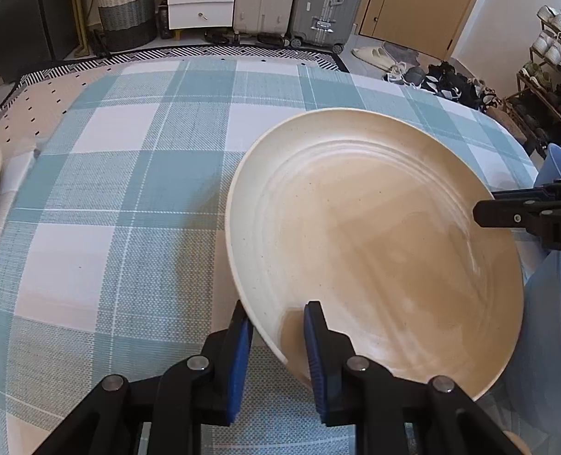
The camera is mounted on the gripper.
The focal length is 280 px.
Q: I want to know how far point (361, 249) is from the camera.
A) 4 cm
B) 2 cm
C) 8 cm
D) 17 cm
A: D
Q: I want to know how far point (393, 162) is from the camera.
A) 19 cm
B) 37 cm
C) 10 cm
D) 71 cm
A: A
Q: I want to know how far point (351, 217) is from the camera.
A) 10 cm
B) 17 cm
A: B
Q: I want to know how far point (103, 81) is from the camera.
A) 21 cm
B) 9 cm
C) 31 cm
D) 14 cm
A: C
